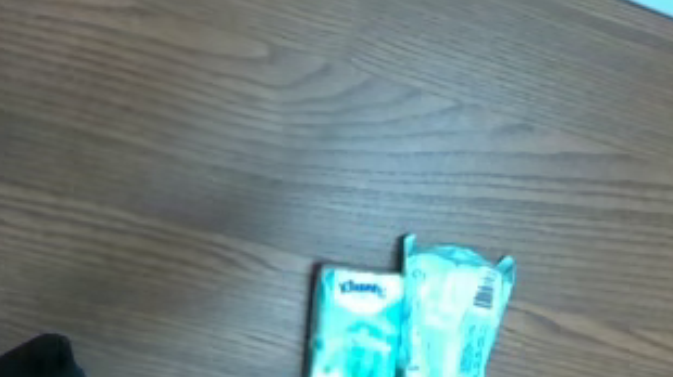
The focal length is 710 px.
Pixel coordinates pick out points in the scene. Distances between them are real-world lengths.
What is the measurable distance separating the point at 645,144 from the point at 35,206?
402mm

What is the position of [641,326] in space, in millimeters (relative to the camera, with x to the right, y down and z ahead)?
(216, 98, 485)

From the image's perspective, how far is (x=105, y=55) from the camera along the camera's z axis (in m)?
0.439

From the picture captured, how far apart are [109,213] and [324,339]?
0.147m

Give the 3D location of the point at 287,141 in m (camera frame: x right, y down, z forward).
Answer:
(-0.029, -0.030, 0.453)

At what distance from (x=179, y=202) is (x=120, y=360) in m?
0.097

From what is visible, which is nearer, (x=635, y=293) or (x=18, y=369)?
(x=18, y=369)

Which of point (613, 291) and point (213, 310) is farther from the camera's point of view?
point (613, 291)

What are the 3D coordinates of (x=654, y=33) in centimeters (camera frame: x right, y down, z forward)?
(23.5, -11.4, 48.9)

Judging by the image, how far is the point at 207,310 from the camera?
44.6 centimetres

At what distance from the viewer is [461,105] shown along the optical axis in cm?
46.9

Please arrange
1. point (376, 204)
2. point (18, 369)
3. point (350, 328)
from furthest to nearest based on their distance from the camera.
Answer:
point (376, 204), point (350, 328), point (18, 369)

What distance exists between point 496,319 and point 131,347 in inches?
8.68

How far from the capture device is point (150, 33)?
443 millimetres

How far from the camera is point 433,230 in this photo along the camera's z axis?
465 mm

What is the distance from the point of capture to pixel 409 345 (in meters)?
0.430

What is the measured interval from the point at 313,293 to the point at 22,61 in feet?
0.726

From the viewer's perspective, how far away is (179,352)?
17.47 inches

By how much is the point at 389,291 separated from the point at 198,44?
19.3 cm

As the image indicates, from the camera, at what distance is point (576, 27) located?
481 mm

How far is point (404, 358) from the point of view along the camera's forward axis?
1.406ft

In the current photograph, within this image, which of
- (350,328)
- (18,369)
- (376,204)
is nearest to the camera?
(18,369)

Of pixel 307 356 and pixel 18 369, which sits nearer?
pixel 18 369
